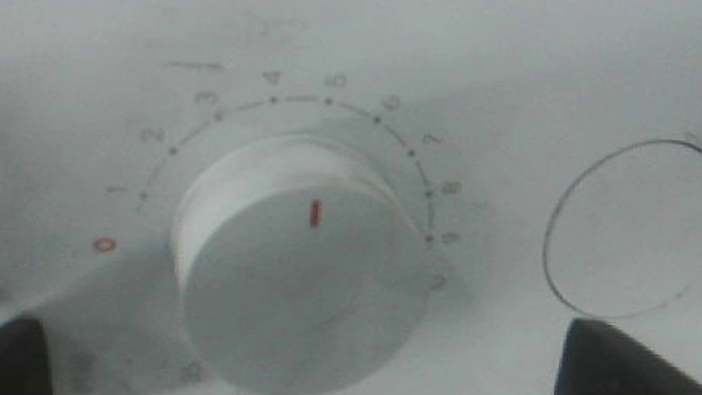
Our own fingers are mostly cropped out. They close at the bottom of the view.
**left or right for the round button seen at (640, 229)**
right

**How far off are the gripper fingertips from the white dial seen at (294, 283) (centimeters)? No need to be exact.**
2

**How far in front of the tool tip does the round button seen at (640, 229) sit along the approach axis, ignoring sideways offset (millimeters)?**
22

